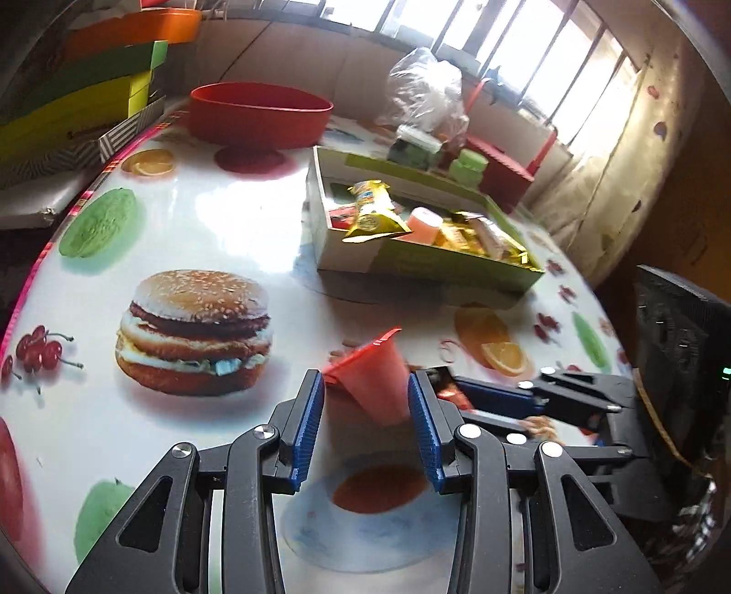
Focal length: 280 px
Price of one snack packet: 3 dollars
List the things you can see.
There are black grippers with blue tips, a reddish cup-shaped item, a green-edged box of snack packets, a round red container, a clear plastic bag, a curtain, a barred window, and a table covered with food pictures.
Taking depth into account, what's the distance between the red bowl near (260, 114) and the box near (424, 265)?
253 mm
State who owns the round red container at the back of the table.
I can't tell from the photo who owns the round red container.
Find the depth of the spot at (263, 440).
74 mm
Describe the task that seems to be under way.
Robot grippers seem to be handling a small reddish cup-shaped item on a table, near a box of packaged snacks.
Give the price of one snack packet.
One snack packet costs 3 dollars.
